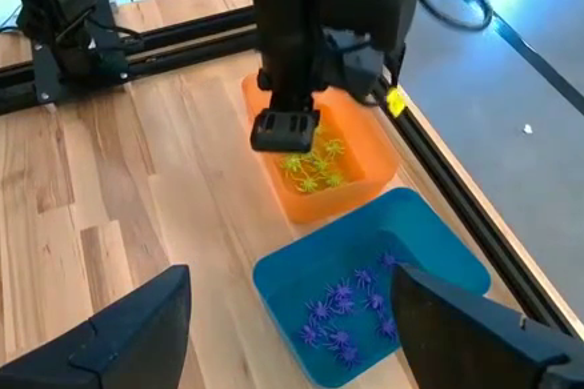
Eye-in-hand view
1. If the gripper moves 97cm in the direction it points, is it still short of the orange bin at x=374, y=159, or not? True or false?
False.
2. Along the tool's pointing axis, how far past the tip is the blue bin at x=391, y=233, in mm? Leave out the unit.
337
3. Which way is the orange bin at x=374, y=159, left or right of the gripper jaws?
right
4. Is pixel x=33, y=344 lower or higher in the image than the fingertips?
Lower.
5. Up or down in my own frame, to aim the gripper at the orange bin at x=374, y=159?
down
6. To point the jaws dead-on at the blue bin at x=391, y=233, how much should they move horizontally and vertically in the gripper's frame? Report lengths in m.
right: 0.136 and down: 0.137
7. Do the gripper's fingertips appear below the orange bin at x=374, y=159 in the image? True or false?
True.
